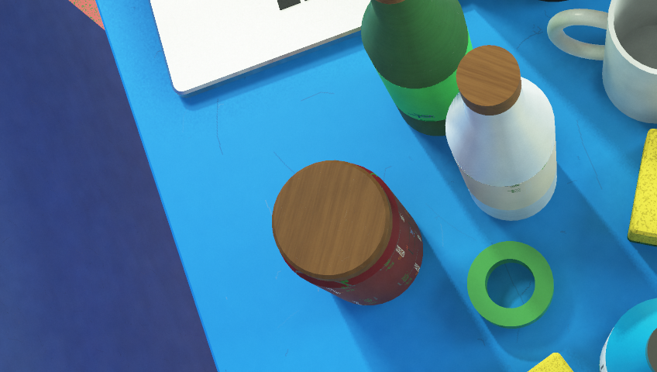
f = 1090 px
The mug located at (617, 66) lies at roughly 25.7 inches from the camera.
The picture puts the spot at (523, 167) at a depth of 23.2 inches.
In this image, the depth of the jar located at (347, 232) is roughly 24.1 inches.
The camera sees the bottle located at (502, 136) at a depth of 22.1 inches.
As the crow flies, the jar located at (347, 232) to the bottle located at (502, 136) is 4.2 inches.
The picture puts the spot at (330, 147) at a depth of 30.1 inches.
How much farther the spot at (269, 206) is than the spot at (544, 151) from the camera: 6.9 inches.
Along the camera's viewing axis, the spot at (373, 295) is 26.9 inches out.
